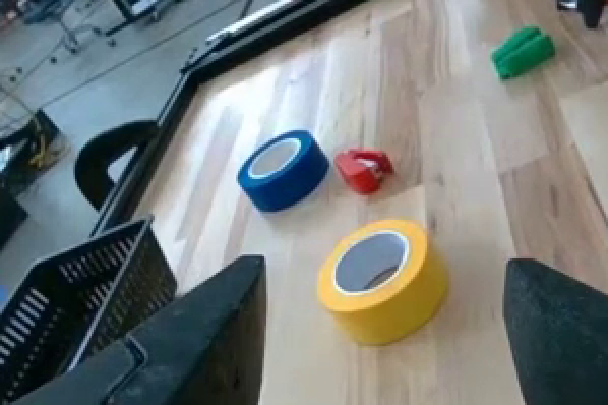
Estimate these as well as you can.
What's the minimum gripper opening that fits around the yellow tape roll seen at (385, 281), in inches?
~2.1 inches.

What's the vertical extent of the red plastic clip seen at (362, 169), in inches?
~0.8 inches.

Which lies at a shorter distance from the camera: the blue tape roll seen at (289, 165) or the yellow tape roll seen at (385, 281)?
The yellow tape roll.

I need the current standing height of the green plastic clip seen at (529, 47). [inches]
~0.7 inches.

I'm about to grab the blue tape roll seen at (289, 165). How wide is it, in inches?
~2.3 inches.

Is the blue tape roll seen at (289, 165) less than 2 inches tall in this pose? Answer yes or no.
Yes.

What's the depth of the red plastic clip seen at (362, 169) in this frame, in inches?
~16.2 inches.

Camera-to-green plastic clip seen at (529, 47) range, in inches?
~16.9 inches.

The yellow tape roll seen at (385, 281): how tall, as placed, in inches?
~1.0 inches.

